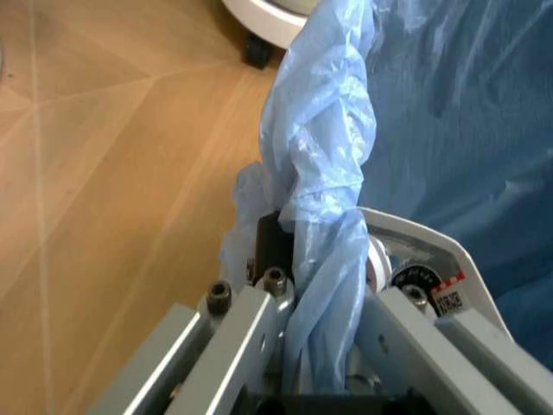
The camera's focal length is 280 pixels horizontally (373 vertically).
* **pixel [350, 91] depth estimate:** 109 millimeters
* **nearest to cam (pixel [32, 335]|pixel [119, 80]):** pixel [32, 335]
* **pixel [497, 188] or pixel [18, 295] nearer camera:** pixel [497, 188]
